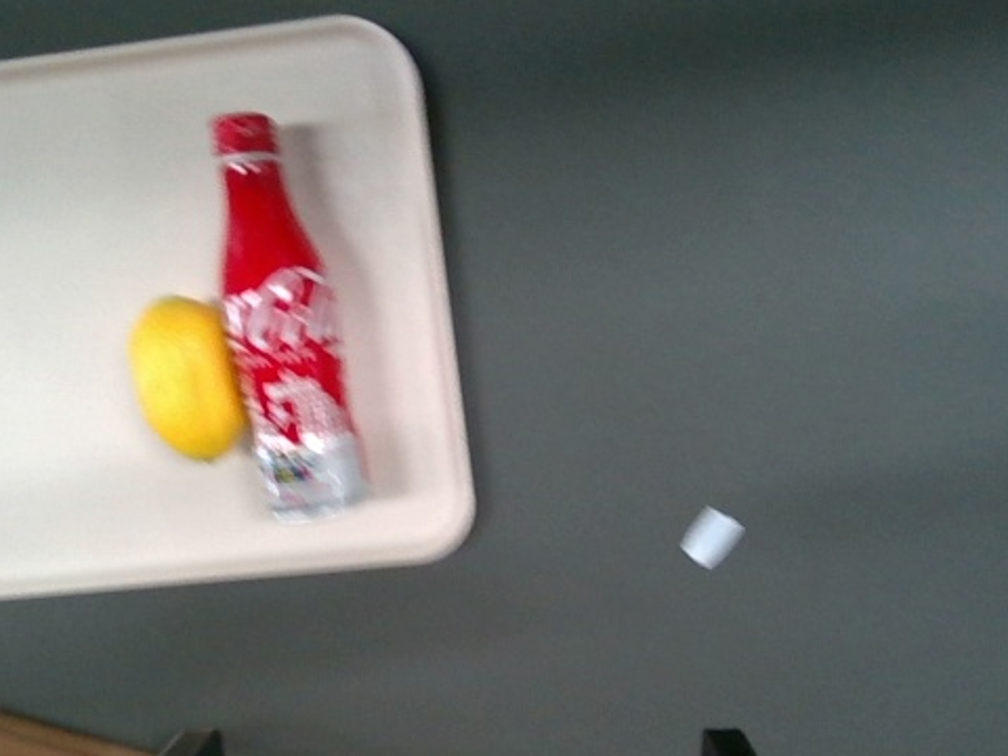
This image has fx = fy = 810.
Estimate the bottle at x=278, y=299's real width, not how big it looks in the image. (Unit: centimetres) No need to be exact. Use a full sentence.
The bottle at x=278, y=299 has a width of 5 cm.
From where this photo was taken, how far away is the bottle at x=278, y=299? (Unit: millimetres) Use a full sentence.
Looking through the camera, the bottle at x=278, y=299 is about 364 mm away.
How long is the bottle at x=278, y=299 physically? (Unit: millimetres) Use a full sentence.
The object referred to as the bottle at x=278, y=299 is roughly 187 mm long.
